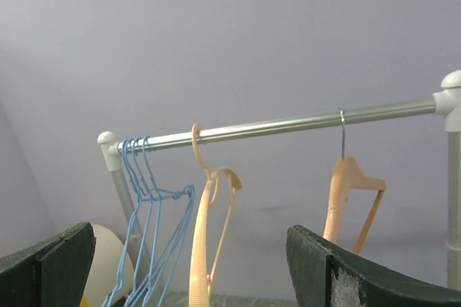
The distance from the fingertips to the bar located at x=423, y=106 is 35 centimetres.
